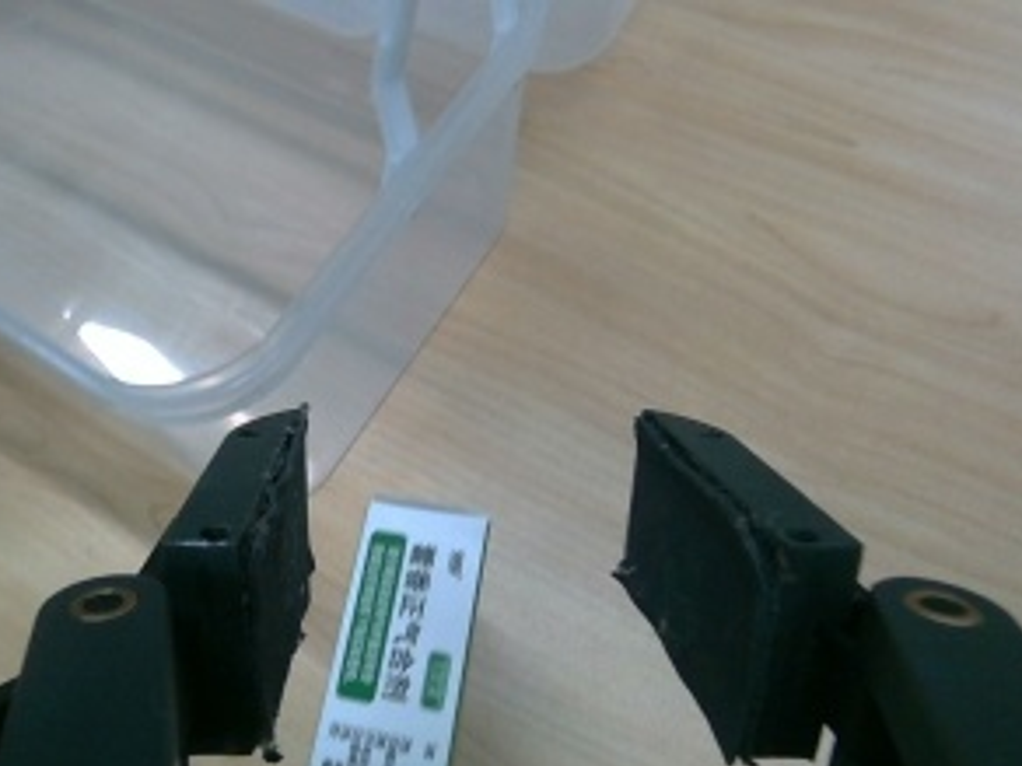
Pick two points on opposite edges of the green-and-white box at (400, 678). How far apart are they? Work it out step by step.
True span ≈ 2.6 cm
Edges: (333, 665), (460, 690)
Apparent span = √((460 − 333)² + (690 − 665)²) = 129 px
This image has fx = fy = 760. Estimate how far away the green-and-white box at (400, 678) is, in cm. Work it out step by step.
Distance from the camera = focal length × true span ÷ apparent span = 760 × 2.6 ÷ 129 = 15.3 cm
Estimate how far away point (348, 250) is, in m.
0.191
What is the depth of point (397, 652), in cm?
15.6
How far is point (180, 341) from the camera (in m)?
0.301
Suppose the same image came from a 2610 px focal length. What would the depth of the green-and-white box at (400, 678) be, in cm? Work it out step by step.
Distance from the camera = focal length × true span ÷ apparent span = 2610 × 2.6 ÷ 129 = 52.6 cm
